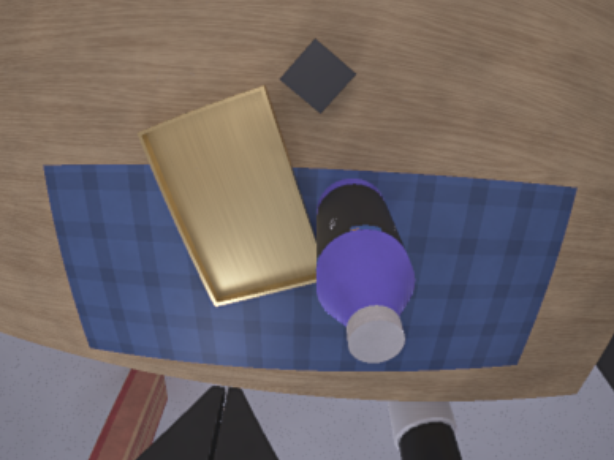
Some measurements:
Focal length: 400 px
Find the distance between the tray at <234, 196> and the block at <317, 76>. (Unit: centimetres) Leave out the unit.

13.5

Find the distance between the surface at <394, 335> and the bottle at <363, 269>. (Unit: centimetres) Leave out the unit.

4.4

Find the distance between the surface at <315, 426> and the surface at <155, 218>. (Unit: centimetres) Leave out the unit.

152.7

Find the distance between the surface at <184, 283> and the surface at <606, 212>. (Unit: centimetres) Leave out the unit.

46.8

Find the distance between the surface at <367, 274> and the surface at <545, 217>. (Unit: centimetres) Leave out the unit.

25.3

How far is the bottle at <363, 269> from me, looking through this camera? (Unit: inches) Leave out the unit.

8.9

